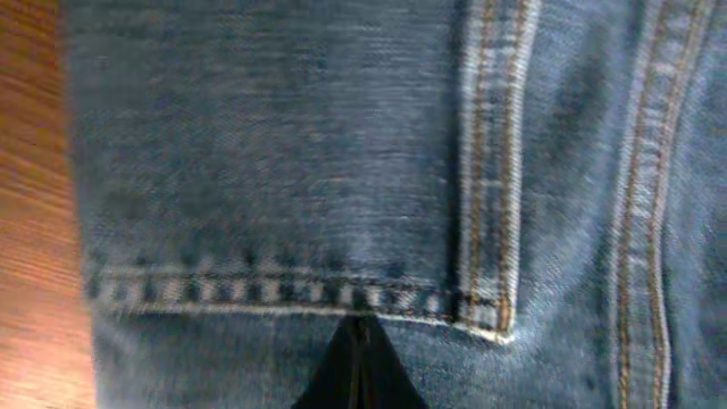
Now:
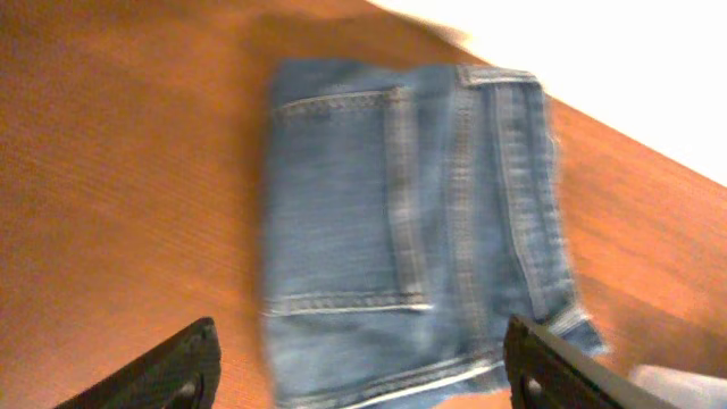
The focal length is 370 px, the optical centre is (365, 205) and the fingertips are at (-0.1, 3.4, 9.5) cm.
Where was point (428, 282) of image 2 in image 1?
[534, 271]
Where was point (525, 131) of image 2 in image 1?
out of view
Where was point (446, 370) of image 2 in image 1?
out of view
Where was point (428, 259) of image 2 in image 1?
[546, 210]
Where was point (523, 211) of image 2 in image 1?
out of view
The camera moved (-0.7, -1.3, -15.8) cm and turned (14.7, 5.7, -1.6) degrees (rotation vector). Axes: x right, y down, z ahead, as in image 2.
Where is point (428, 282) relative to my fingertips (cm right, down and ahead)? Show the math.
Match in image 1: (534, 271)
Lens distortion: small
With the camera's turn undone = (534, 271) rotated by (-14.7, -5.7, 1.6) degrees = (500, 376)
Disparity in y = 376 - 282 = 94 px
Pixels from centre = 376 - 205 = 171 px
Depth = (focal length · move down - pixels from centre · move ahead) / disparity = (370 · (-1.3) - 171 · (-15.8)) / 94 = (-481 - (-2701.8)) / 94 = 2220.8 / 94 = 23.6 cm
Right of the camera = (x - centre x) · depth / focal length = (428 - 365) · 23.6 / 370 = 4.0 cm
Down from the camera = (y - centre y) · depth / focal length = (282 - 205) · 23.6 / 370 = 4.9 cm
Offset = (right, down, depth) - fingertips = (4.0, 4.9, 23.6) - (-0.1, 3.4, 9.5) = (4.1, 1.5, 14.1) cm
Between the fingers? no
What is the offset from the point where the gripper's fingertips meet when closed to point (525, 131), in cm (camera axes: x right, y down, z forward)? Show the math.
Match in image 1: out of view, so can't triangulate
Depth by eye ≈ 26.4 cm
Right of the camera = (x - centre x) · depth / focal length = (525 - 365) · 26.4 / 370 = 11.4 cm
Down from the camera = (y - centre y) · depth / focal length = (131 - 205) · 26.4 / 370 = -5.3 cm
Offset = (right, down, depth) - fingertips = (11.4, -5.3, 26.4) - (-0.1, 3.4, 9.5) = (11.5, -8.7, 16.9) cm
Between the fingers? no
